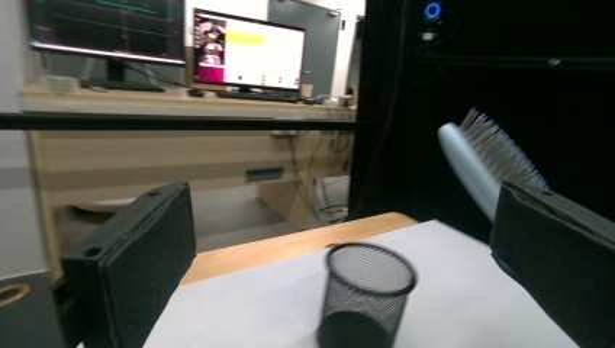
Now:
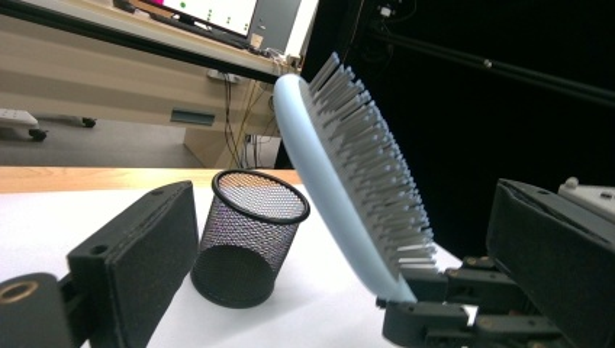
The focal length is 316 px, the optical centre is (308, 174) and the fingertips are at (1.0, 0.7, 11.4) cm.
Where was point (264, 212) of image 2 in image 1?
[375, 284]
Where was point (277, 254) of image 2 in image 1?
[391, 322]
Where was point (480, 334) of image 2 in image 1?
out of view
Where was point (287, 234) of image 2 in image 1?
[398, 305]
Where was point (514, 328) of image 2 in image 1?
out of view
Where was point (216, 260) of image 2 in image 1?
[338, 327]
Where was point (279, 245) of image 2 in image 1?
[391, 315]
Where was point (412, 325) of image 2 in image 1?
out of view
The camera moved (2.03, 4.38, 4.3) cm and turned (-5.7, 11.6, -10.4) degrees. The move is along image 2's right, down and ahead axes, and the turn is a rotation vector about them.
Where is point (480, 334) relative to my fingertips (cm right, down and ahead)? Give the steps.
Match in image 1: out of view, so can't triangulate
Depth by eye ≈ 15.0 cm
Right of the camera ≈ 8.3 cm
Down from the camera ≈ 7.7 cm
From the fingertips = (right, down, depth) − fingertips = (8.3, 7.7, 15.0) − (1.0, 0.7, 11.4) = (7.3, 7.0, 3.6) cm
If I closed now, would that point be between the fingertips? no
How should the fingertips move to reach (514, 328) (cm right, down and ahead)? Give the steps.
Match in image 1: out of view, so can't triangulate
Depth by eye ≈ 14.9 cm
Right of the camera ≈ 9.8 cm
Down from the camera ≈ 7.4 cm
From the fingertips = (right, down, depth) − fingertips = (9.8, 7.4, 14.9) − (1.0, 0.7, 11.4) = (8.8, 6.7, 3.5) cm
If I closed now, would that point be between the fingertips? no
